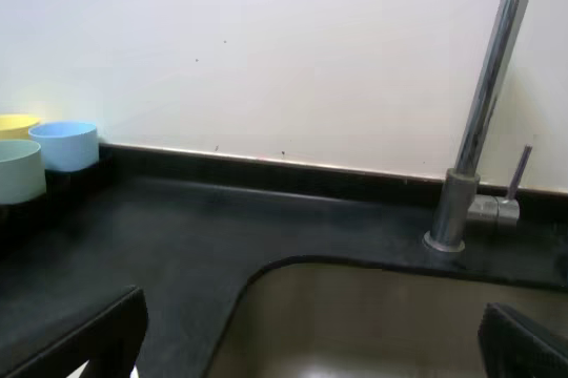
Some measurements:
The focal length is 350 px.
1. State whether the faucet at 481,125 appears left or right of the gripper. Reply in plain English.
With the gripper as reference, the faucet at 481,125 sits to the right.
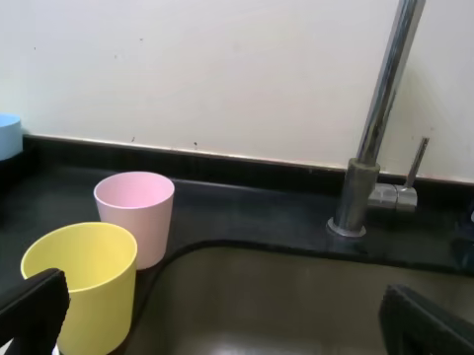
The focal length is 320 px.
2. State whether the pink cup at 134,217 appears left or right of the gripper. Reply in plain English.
With the gripper as reference, the pink cup at 134,217 sits to the left.
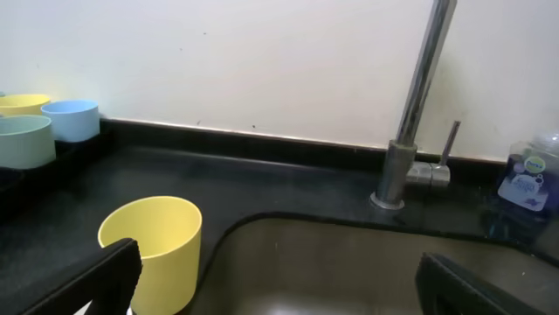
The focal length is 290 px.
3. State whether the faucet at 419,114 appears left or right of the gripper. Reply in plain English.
With the gripper as reference, the faucet at 419,114 sits to the right.
